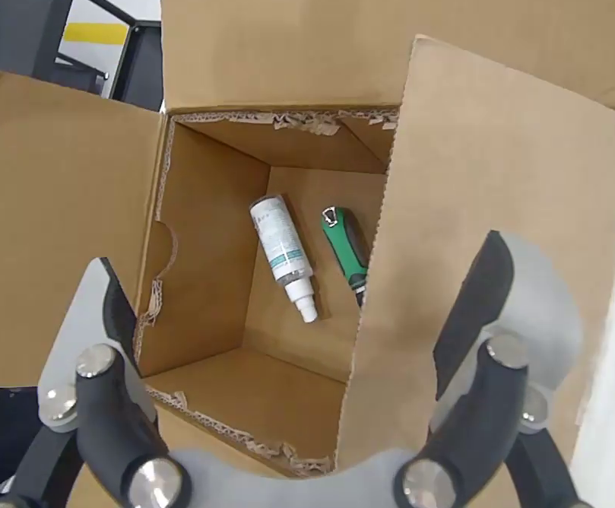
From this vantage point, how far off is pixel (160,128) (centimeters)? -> 29.4 cm
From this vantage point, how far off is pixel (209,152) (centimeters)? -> 33.6 cm
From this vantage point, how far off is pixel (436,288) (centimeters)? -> 15.1 cm
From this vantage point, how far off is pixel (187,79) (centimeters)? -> 27.5 cm
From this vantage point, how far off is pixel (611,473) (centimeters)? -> 28.9 cm
